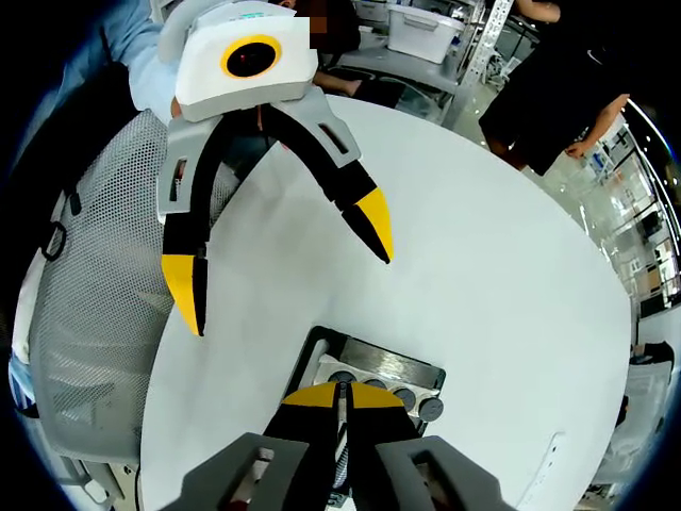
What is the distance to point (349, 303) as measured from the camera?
0.211 m

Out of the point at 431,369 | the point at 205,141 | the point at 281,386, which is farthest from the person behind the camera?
the point at 281,386

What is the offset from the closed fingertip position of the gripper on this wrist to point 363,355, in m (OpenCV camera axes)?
(0.010, -0.001, 0.029)

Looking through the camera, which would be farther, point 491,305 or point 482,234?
point 482,234

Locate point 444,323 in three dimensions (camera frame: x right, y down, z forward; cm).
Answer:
(10.4, 5.4, 21.1)

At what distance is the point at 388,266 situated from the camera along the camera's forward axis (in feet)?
0.743

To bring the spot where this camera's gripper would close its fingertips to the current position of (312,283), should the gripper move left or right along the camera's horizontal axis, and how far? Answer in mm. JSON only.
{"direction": "left", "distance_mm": 34}

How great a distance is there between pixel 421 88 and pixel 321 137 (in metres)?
1.505

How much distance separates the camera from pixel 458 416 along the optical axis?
0.180 metres

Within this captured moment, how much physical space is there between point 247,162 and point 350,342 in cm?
26.7

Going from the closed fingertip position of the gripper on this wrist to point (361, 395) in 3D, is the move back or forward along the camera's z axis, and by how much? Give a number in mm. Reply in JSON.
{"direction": "back", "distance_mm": 33}

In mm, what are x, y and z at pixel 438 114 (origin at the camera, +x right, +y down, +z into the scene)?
(521, -857, 933)

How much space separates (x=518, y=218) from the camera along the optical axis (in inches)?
10.60

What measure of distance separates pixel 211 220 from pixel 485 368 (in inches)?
14.38

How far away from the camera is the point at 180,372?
0.173 meters

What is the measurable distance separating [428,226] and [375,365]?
0.171 meters

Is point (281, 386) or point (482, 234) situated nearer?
point (281, 386)

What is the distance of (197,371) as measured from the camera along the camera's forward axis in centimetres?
17.7

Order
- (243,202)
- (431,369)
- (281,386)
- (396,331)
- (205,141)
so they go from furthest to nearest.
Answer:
(243,202) → (396,331) → (281,386) → (431,369) → (205,141)

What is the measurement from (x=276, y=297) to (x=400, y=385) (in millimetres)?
136

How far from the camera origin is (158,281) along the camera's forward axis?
0.742 feet

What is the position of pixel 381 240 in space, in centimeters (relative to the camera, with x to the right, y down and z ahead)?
(2.2, -1.8, 13.0)

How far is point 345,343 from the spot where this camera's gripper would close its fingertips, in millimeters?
34

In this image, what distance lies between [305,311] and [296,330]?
0.066ft

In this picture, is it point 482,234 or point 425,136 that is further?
point 425,136

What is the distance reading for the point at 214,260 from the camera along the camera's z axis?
0.214 m

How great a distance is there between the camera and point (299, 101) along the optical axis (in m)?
0.096
